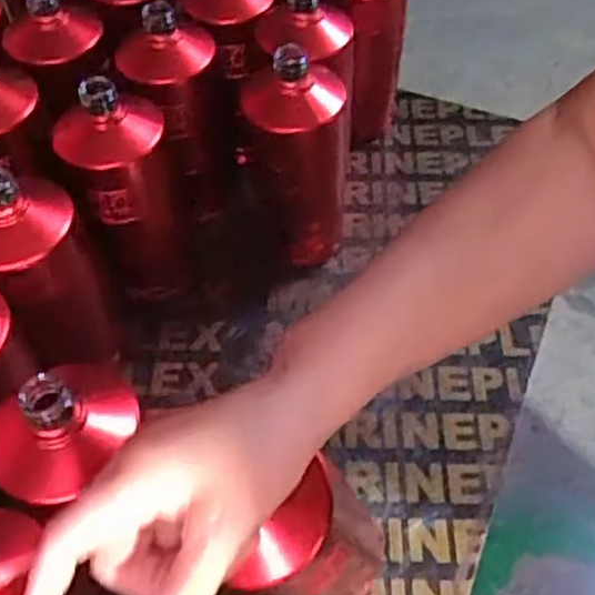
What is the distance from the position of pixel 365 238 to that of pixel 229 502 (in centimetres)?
43.8

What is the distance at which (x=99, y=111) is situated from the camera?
0.55m

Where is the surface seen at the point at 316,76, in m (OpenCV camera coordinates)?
(0.015, -0.175, 0.609)

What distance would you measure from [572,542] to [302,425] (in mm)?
1170

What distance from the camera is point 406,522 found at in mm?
581

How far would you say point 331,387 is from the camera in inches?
13.96

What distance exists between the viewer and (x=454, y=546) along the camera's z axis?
0.57 metres

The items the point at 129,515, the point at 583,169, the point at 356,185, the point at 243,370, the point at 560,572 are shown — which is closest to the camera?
the point at 129,515

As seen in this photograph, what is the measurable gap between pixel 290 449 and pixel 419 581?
260mm

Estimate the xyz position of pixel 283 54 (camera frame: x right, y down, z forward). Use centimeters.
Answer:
(-1.0, -17.7, 56.5)

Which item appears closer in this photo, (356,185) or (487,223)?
(487,223)

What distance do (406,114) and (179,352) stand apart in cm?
35.9

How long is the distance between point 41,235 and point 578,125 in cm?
34.0

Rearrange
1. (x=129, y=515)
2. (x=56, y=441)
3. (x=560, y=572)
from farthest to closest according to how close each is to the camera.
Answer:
(x=560, y=572) > (x=56, y=441) > (x=129, y=515)

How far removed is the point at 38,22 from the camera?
2.082 ft

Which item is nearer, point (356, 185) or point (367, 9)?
point (367, 9)

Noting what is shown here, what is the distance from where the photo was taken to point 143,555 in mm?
355

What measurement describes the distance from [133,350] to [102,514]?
34.5 cm

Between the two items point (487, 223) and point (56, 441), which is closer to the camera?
point (487, 223)

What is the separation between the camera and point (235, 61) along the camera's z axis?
26.61 inches

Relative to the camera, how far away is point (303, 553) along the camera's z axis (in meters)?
0.39

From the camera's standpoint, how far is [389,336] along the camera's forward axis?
0.36 meters

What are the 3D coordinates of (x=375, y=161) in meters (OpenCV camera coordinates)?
(0.080, -0.140, 0.796)
